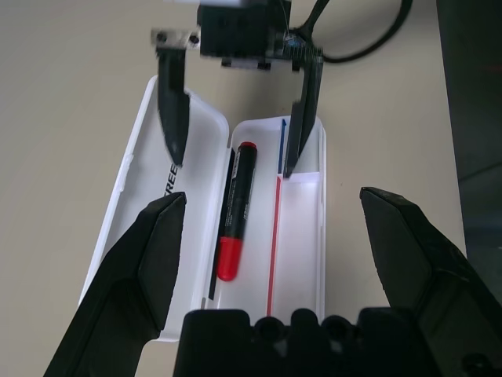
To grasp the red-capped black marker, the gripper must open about 1.7 centimetres.
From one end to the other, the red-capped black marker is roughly 12.4 centimetres.
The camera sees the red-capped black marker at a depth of 25.8 centimetres.
